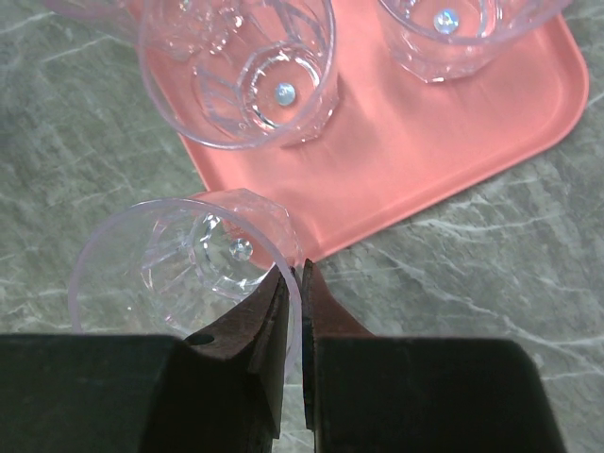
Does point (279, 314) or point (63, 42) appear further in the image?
point (63, 42)

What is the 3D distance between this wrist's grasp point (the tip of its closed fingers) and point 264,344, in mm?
77

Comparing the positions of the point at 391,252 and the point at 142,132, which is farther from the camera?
the point at 142,132

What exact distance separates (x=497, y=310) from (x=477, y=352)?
8.77 inches

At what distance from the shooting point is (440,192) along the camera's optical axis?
0.220 metres

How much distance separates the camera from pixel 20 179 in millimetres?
284

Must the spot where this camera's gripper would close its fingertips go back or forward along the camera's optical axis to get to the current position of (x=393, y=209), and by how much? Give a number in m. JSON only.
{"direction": "forward", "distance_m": 0.079}

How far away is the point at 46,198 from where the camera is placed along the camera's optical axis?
0.281 metres

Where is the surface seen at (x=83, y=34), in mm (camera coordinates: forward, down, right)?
(260, -135, -160)

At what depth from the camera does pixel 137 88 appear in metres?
0.257

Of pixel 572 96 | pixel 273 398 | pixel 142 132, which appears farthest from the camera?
pixel 142 132

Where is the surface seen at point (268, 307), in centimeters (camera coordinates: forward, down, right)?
(9.5, 2.1, -1.0)

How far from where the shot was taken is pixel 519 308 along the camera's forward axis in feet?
0.735

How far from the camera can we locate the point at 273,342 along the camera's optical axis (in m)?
0.080

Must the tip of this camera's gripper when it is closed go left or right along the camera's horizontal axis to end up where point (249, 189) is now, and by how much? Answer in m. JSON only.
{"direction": "left", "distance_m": 0.034}

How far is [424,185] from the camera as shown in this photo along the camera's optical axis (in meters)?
0.224

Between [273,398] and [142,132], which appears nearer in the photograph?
[273,398]

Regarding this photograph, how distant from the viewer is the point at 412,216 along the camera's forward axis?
0.755ft

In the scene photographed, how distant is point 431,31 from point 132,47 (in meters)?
0.198

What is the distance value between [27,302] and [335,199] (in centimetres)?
26.3

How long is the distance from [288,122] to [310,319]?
172mm

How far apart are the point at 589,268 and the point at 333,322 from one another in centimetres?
20.4

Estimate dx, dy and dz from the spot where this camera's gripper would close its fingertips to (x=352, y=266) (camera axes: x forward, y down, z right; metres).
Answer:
(0.092, 0.009, 0.033)

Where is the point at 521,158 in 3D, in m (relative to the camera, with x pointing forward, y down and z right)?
(0.202, -0.036, 0.116)

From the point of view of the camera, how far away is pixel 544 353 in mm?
224

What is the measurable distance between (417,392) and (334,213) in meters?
0.207

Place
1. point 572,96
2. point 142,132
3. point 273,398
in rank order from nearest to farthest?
point 273,398
point 572,96
point 142,132
